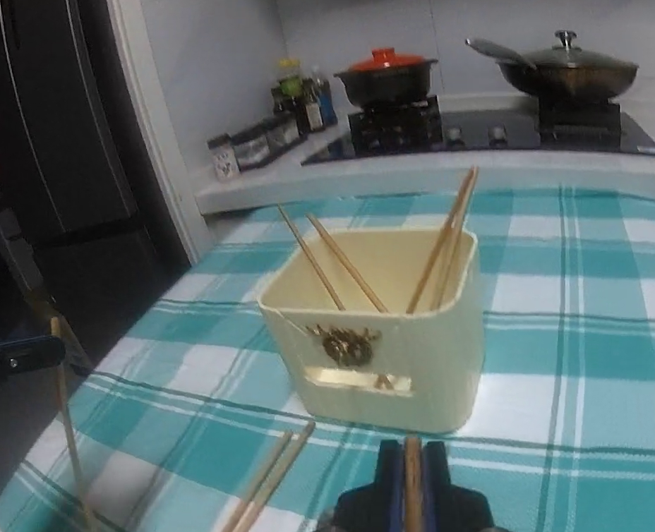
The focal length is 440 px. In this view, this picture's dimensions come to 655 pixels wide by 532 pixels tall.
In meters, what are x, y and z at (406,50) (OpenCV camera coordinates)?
(0.202, -0.652, 1.171)

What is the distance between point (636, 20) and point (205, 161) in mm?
1187

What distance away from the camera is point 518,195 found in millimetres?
677

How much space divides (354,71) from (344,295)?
2.344 feet

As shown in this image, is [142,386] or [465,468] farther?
[142,386]

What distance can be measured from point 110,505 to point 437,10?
1310 mm

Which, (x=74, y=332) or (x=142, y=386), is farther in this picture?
(x=74, y=332)

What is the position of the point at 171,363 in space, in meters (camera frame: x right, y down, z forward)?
(-0.205, 0.117, 0.525)

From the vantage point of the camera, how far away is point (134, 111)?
85.2 centimetres

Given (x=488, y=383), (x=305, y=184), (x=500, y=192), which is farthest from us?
(x=305, y=184)

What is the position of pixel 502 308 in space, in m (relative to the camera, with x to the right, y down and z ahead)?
(0.190, 0.044, 0.445)

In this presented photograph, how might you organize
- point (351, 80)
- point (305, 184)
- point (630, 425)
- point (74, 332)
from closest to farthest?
point (630, 425)
point (305, 184)
point (351, 80)
point (74, 332)

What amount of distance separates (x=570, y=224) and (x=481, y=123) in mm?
479

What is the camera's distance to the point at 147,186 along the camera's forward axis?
0.949 m

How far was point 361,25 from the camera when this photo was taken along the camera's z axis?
1182mm

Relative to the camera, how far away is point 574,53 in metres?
0.736

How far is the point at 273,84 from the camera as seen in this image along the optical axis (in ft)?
4.110

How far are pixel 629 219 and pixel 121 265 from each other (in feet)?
4.052

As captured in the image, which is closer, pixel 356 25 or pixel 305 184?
pixel 305 184

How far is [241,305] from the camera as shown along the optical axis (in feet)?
1.978

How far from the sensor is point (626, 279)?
1.389 feet

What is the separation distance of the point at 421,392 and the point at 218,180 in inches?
34.38

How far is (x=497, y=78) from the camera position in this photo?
3.630 feet
